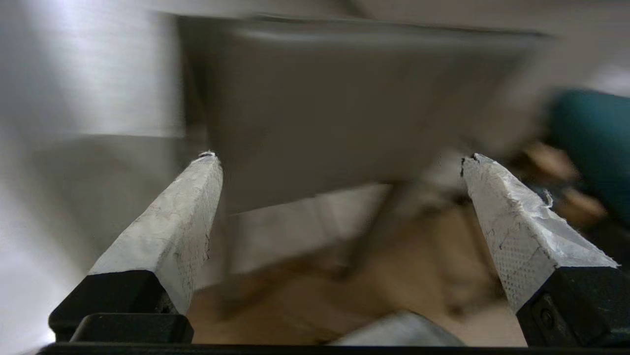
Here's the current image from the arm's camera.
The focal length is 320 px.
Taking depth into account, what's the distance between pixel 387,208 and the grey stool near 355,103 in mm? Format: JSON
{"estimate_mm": 357}
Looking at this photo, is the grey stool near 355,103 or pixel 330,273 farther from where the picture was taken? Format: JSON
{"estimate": "pixel 330,273"}
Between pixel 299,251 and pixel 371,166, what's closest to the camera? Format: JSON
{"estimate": "pixel 371,166"}
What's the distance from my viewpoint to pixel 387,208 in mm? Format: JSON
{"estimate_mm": 631}
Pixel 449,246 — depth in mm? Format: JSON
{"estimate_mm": 1141}
